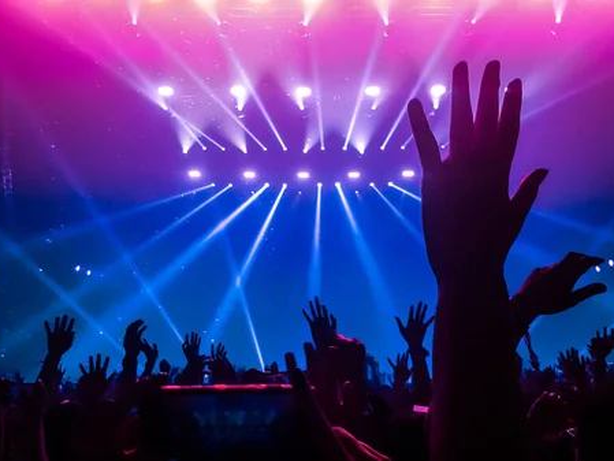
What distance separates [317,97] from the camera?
1073 cm

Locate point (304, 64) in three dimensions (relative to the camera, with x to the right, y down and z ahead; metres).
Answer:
(-0.05, -3.10, 9.52)

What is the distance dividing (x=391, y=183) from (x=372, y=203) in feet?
4.38

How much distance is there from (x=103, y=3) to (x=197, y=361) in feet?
18.8

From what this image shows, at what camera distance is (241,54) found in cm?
905

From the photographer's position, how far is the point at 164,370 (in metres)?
7.62

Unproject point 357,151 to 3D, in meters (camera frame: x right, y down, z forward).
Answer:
(1.33, -2.08, 13.31)

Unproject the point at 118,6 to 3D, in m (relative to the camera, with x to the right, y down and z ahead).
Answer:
(-2.83, -3.36, 7.62)

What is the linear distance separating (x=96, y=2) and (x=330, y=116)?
5536mm

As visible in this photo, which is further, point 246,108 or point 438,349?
point 246,108

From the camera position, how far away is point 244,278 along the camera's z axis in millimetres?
17278

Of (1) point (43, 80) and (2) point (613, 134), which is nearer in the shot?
(1) point (43, 80)

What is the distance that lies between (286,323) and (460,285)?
1655cm

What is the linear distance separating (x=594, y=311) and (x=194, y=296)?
43.2 feet

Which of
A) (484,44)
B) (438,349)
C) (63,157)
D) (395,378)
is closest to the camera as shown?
(438,349)

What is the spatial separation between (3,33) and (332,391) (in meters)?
8.47

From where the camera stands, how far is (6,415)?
4.11 m

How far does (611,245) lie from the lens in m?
15.1

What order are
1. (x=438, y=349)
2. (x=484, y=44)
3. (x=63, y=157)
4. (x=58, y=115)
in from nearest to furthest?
(x=438, y=349) < (x=484, y=44) < (x=58, y=115) < (x=63, y=157)

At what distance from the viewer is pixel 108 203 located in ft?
51.9

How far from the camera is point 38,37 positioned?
27.3 ft

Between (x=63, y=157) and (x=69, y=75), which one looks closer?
(x=69, y=75)

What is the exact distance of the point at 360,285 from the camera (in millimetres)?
17409
